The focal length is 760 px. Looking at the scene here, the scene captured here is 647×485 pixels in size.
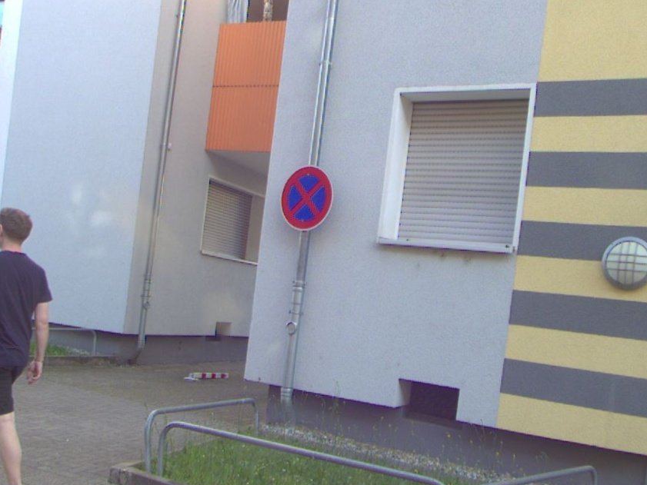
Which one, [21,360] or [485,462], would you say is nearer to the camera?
[21,360]

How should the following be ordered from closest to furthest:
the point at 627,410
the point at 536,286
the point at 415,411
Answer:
the point at 627,410, the point at 536,286, the point at 415,411

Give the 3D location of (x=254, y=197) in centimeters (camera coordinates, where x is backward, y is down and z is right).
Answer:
(-1561, -85, -141)

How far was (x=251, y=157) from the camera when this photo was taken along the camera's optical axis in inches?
527

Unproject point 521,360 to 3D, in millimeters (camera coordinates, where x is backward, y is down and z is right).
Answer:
(-6236, 942, 1639)

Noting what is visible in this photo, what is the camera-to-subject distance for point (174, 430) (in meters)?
7.33

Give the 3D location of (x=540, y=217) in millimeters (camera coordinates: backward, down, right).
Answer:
(-6297, -185, 1774)

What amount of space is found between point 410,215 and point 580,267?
1.69 meters

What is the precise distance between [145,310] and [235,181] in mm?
3436

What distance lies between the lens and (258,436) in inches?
256

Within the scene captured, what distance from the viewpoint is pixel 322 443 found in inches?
255

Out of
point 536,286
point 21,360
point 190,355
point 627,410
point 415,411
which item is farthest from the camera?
point 190,355

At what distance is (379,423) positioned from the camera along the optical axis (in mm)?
6930

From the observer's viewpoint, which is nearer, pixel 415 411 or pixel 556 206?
pixel 556 206

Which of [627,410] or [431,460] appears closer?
[627,410]

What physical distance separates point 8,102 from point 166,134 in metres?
3.19

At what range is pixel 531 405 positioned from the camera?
6.13 m

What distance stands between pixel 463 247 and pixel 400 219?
2.27 ft

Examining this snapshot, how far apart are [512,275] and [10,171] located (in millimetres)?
9733

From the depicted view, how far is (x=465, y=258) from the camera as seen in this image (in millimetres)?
6558

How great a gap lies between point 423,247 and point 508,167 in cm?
101

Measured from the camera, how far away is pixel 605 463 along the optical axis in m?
5.93

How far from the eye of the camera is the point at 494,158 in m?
6.87
